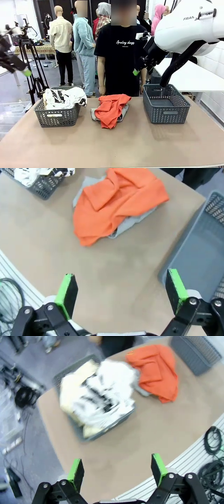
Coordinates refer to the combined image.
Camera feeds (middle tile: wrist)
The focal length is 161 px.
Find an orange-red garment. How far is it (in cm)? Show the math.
Pixel: (119, 195)
Edge pixels: (73, 228), (151, 171)
Span in the image = sqrt((151 - 73)^2 + (228 - 171)^2) = 97 px
Real span ≈ 29.1 cm
Distance from the camera = focal length * real span / span in the image = 161 * 29.1 / 97 = 48.3 cm
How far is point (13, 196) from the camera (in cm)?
52.6
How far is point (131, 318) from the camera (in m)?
0.444
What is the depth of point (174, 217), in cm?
50.6
